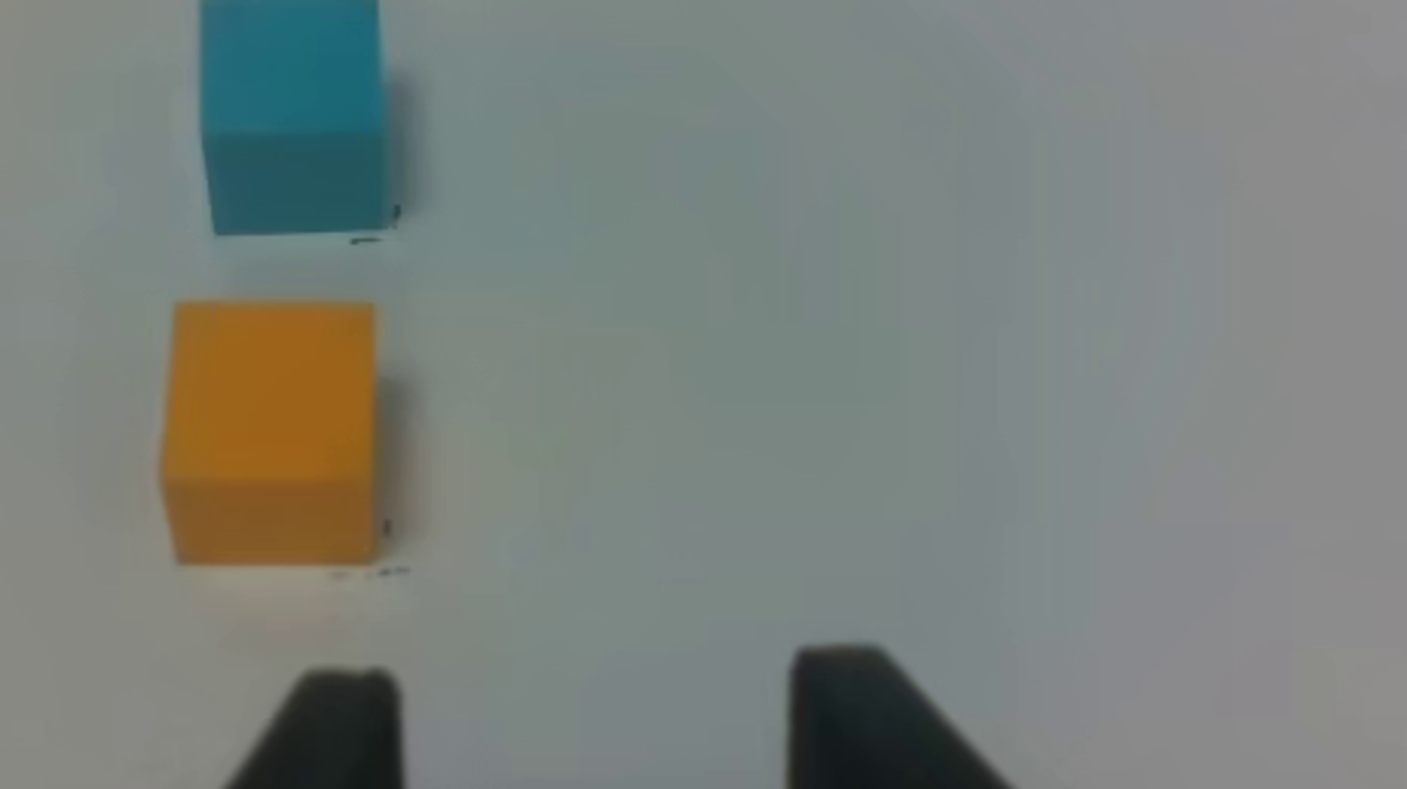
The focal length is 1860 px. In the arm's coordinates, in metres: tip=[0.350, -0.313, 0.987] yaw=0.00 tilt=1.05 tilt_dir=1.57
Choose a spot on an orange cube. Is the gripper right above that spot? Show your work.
Orange cube: pixel (267, 432)
Spot straight below the gripper: below the picture
Offset right in the picture: about -0.041 m
Offset up in the picture: about 0.148 m
Picture right, in the arm's axes = (cos(yaw), sin(yaw)) = (cos(0.00), sin(0.00)) = (1.000, 0.000)
Picture up, in the arm's axes = (-sin(yaw), cos(yaw)) = (0.000, 1.000)
Move = offset right * picture right + offset up * picture up = -0.041 * (1.000, 0.000) + 0.148 * (0.000, 1.000) = (-0.041, 0.148) m
Target = tip + move = (0.350, -0.313) + (-0.041, 0.148) = (0.309, -0.165) m
Distance to move = sqrt((-0.041)^2 + 0.148^2) = 0.154 m
Lined up (within 0.02 m)? 0.154 >= 0.02, so no
